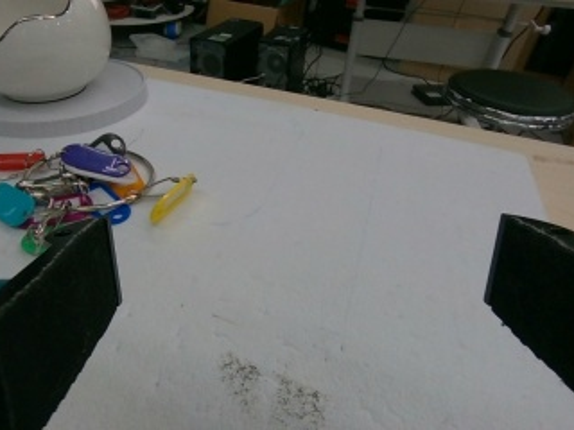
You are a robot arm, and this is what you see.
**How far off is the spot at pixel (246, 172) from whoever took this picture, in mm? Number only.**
300

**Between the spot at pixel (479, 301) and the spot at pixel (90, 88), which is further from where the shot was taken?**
spot at pixel (90, 88)

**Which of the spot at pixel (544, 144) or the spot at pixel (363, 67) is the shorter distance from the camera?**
spot at pixel (544, 144)

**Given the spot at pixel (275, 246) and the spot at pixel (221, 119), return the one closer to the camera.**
spot at pixel (275, 246)

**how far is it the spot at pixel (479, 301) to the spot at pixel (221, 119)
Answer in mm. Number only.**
261

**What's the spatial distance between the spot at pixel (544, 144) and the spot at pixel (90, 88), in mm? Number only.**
467

